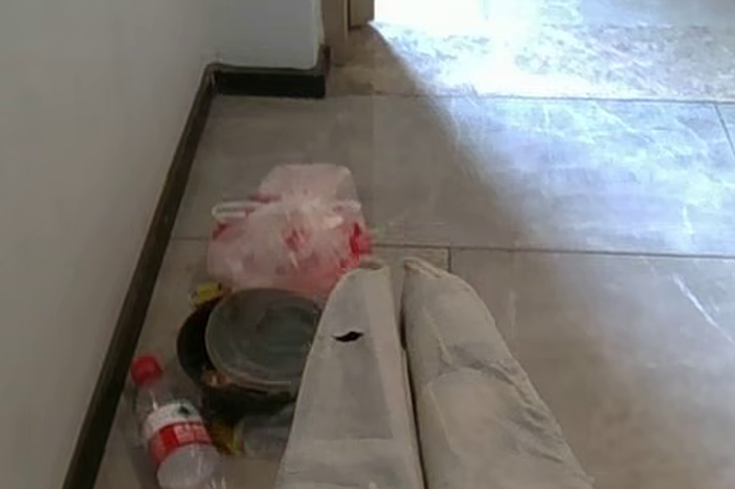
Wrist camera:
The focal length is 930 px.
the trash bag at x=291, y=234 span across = 0.186 m.
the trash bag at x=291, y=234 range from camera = 1.050 m.
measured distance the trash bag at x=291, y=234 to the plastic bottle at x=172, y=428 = 0.277 m.
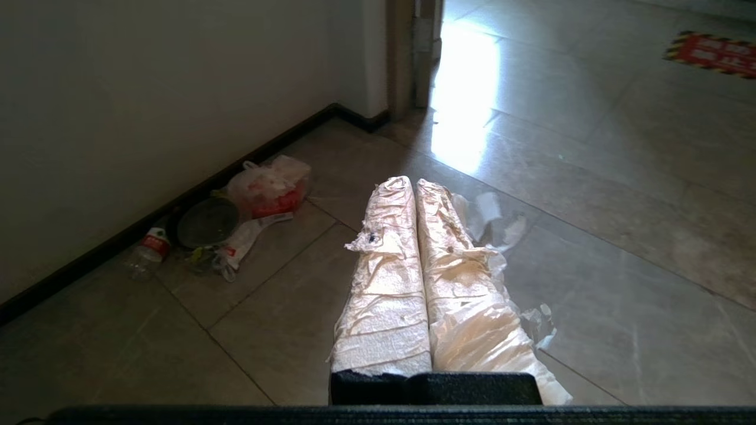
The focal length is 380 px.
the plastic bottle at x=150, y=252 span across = 0.066 m.
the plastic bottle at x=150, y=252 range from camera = 0.909 m.
